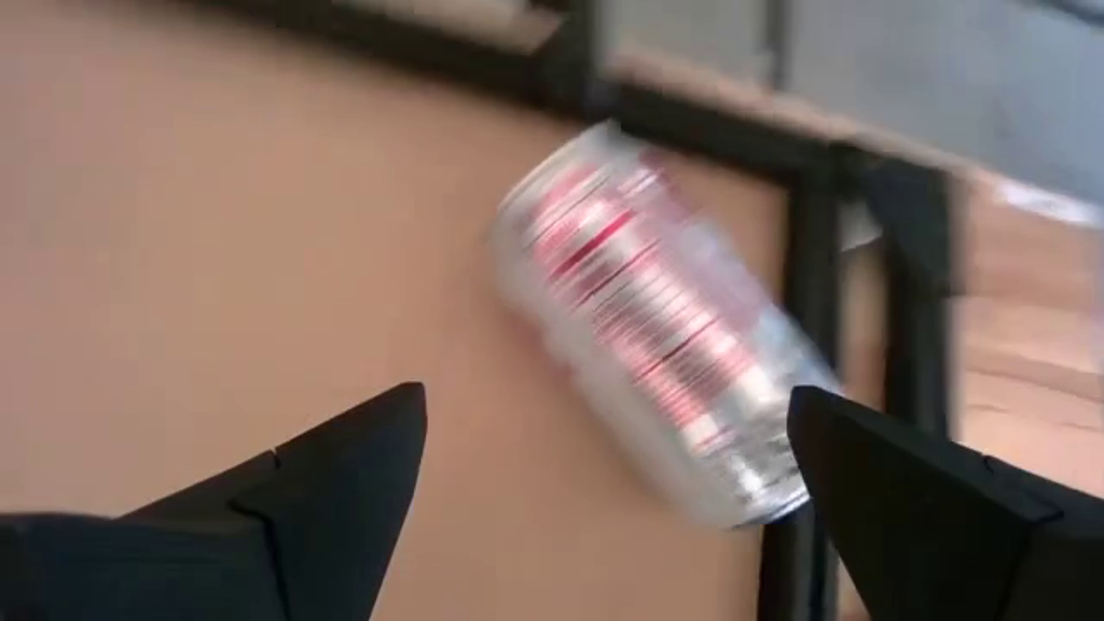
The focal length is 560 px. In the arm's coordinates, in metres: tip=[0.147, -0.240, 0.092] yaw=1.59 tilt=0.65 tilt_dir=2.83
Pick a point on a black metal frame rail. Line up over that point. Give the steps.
Black metal frame rail: pixel (811, 259)
Where the gripper would land: (526, 428)
Error right in the picture: about 0.117 m
Error up in the picture: about 0.071 m
Picture right, in the arm's axes = (cos(yaw), sin(yaw)) = (cos(1.59), sin(1.59)) = (-0.019, 1.000)
Picture up, in the arm's axes = (-sin(yaw), cos(yaw)) = (-1.000, -0.019)
Move = error right * picture right + error up * picture up = 0.117 * (-0.019, 1.000) + 0.071 * (-1.000, -0.019) = (-0.073, 0.116) m
Target = tip + move = (0.147, -0.240) + (-0.073, 0.116) = (0.074, -0.124) m
Length of the move = sqrt((-0.073)^2 + 0.116^2) = 0.137 m
Already lined up (within 0.02 m)? 0.137 >= 0.02, so no
